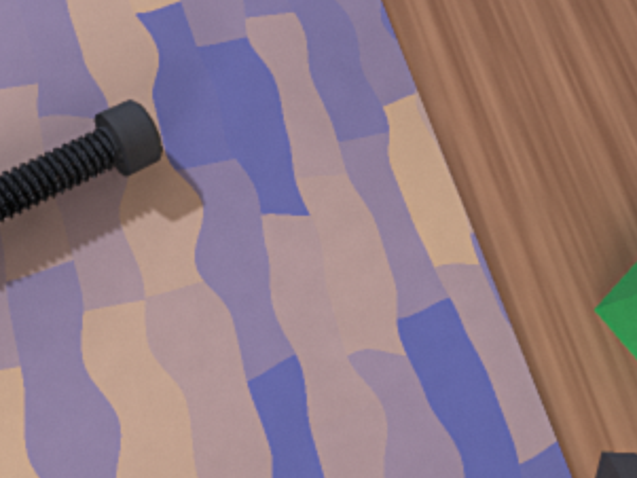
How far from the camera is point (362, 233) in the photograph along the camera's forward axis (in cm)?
15.2

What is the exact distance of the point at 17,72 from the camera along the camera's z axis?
13.9 centimetres

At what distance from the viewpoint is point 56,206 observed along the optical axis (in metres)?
0.134

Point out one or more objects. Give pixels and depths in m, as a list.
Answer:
- bolt (9, 193): 0.123 m

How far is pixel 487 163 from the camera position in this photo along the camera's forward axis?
0.170 metres

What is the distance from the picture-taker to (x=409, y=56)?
17.3cm

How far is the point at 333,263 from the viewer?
14.8cm
